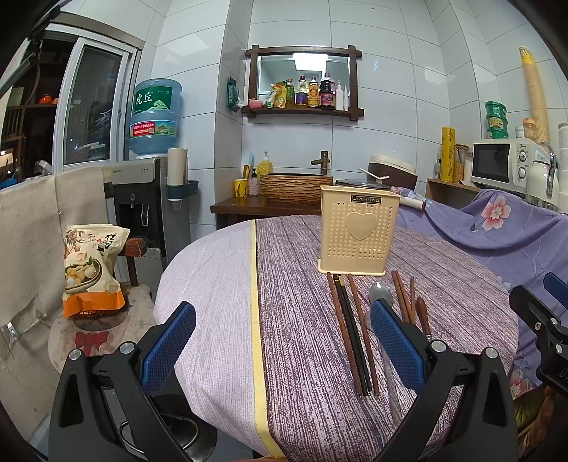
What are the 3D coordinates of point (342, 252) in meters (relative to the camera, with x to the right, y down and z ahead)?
(0.106, 0.025, 0.384)

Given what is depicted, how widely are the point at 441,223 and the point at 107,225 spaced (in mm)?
1217

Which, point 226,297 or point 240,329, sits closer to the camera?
point 240,329

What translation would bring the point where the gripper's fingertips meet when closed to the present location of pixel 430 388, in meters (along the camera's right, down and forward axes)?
(0.044, 0.010, -0.088)

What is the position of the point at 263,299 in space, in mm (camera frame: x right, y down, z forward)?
(-31, 90, 318)

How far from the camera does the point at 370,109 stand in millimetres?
1158

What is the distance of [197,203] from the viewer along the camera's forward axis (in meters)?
1.096

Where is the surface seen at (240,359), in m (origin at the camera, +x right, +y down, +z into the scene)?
(-0.046, 0.128, 0.204)

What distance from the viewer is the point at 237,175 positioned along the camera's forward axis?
1333 millimetres

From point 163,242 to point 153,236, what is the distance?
59 millimetres

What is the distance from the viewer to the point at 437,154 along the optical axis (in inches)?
43.43

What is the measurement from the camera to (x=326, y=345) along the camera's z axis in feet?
0.748

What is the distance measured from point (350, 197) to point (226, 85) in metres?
1.080

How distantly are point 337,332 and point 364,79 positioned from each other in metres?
1.519

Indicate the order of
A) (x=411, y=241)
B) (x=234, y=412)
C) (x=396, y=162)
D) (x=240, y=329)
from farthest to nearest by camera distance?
(x=396, y=162) > (x=411, y=241) > (x=240, y=329) > (x=234, y=412)

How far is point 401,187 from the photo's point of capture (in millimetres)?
1037

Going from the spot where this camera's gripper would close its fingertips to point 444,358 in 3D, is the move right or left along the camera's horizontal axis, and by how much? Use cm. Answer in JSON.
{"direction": "right", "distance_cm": 5.7}

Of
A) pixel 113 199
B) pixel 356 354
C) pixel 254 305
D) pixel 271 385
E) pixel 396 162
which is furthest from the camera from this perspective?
pixel 396 162

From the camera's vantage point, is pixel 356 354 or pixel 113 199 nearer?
pixel 356 354

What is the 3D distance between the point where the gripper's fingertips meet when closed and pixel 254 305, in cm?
18.5

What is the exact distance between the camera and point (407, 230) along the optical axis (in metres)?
0.686

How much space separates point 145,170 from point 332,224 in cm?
83.8

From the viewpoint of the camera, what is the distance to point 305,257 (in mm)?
468

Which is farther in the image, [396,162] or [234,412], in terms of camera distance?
[396,162]

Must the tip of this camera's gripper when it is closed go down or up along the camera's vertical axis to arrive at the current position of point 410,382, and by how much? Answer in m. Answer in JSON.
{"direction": "down", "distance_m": 0.019}

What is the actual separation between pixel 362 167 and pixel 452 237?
77.6 centimetres

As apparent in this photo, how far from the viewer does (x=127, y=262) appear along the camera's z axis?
488 millimetres
